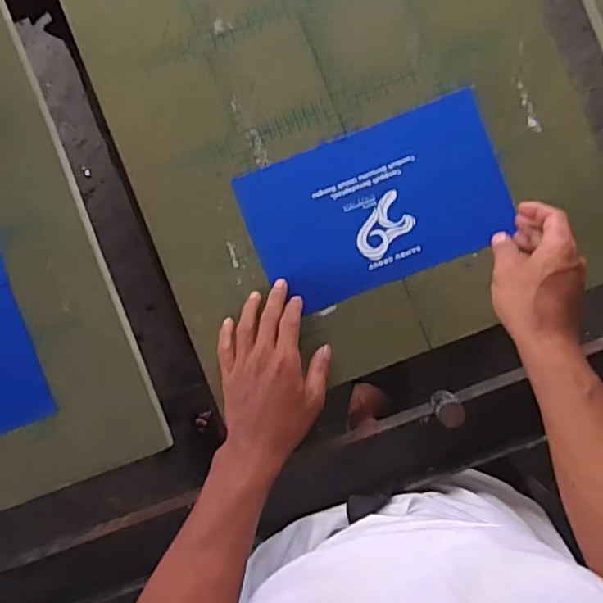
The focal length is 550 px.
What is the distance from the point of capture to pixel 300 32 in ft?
1.861

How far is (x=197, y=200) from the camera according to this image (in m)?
0.566

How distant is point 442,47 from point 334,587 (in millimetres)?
495

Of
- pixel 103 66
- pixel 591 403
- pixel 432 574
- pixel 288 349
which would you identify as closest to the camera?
pixel 432 574

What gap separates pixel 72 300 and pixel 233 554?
303 millimetres

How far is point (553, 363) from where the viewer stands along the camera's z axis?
42.0 cm

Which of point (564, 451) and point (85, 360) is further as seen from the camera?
point (85, 360)

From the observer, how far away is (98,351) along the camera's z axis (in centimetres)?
56.7

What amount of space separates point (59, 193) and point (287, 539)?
0.412m

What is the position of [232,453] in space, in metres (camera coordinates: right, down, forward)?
(-0.061, 0.133, 0.485)

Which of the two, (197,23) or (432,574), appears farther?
(197,23)

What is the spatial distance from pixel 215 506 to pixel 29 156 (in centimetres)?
40.0

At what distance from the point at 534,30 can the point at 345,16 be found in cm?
18.8

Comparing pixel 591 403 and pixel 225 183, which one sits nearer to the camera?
pixel 591 403

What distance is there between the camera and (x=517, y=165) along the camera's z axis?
55.4 cm

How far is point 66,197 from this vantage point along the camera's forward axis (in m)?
0.576

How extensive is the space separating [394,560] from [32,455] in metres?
0.405

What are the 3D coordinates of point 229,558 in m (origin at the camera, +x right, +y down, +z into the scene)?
(-0.056, 0.201, 0.434)

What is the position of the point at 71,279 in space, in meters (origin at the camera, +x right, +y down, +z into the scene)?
(-0.238, -0.022, 0.573)

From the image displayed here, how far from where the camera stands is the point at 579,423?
0.404 m

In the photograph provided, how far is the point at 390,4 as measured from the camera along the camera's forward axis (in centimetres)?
55.8

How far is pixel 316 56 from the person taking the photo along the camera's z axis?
0.565m

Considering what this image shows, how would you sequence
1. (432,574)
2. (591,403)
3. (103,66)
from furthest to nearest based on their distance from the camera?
(103,66)
(591,403)
(432,574)
